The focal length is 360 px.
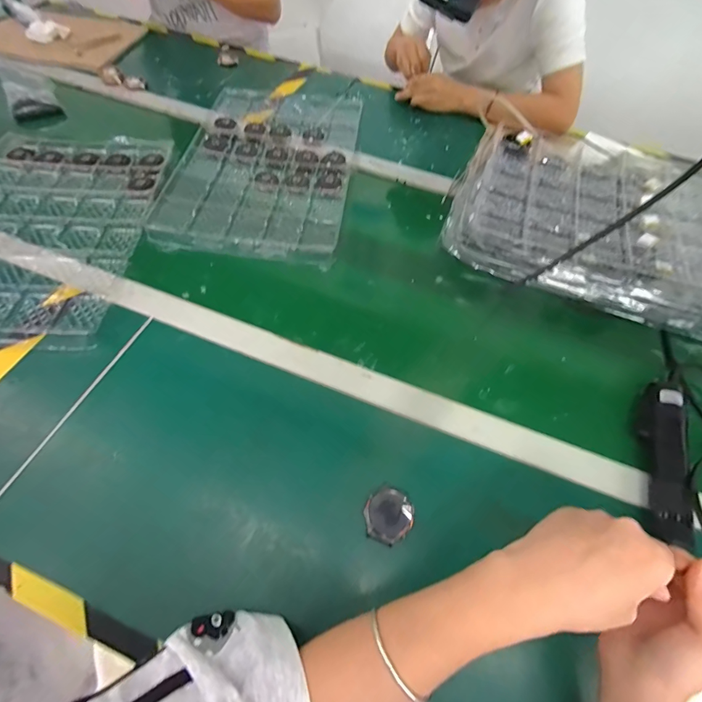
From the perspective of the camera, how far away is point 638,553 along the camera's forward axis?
236 mm

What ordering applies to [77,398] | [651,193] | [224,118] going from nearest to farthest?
[77,398]
[651,193]
[224,118]

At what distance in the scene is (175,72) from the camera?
0.848 meters

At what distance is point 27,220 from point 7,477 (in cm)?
41.3

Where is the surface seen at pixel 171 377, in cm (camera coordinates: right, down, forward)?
(-22.0, 3.3, 44.5)

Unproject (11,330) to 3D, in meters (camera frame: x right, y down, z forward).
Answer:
(-0.419, -0.025, 0.450)

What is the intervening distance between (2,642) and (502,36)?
1.819m

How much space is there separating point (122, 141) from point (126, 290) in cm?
36.0

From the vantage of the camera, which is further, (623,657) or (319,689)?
(623,657)

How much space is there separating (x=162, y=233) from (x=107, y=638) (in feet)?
1.670

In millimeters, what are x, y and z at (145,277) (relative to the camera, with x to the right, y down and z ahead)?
(-303, -109, 538)

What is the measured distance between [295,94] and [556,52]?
0.536m

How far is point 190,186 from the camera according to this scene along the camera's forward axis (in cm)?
61.7

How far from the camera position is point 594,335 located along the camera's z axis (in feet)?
1.948

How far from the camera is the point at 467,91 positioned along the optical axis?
2.474 feet

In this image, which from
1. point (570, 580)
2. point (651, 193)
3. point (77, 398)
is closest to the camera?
point (570, 580)

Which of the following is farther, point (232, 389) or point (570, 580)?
point (232, 389)

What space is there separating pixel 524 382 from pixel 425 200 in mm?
378

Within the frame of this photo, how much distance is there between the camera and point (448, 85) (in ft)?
2.470

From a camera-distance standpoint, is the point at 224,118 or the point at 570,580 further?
the point at 224,118

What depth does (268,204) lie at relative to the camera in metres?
0.626

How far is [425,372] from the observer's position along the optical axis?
472mm

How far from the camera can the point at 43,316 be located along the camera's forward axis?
0.472 meters
